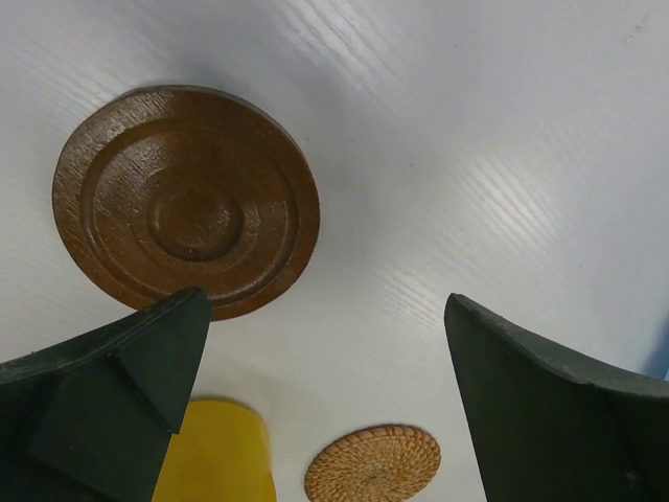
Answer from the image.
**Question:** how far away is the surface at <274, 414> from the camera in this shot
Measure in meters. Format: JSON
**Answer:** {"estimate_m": 0.264}

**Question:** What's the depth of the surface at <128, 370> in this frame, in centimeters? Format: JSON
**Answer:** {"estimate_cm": 9.4}

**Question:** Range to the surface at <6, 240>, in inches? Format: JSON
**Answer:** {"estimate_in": 6.9}

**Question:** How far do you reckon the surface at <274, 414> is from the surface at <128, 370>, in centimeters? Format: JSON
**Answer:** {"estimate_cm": 18.7}

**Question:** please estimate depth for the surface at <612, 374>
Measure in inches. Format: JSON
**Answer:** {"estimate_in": 3.0}

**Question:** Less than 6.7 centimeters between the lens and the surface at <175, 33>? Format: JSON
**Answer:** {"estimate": false}

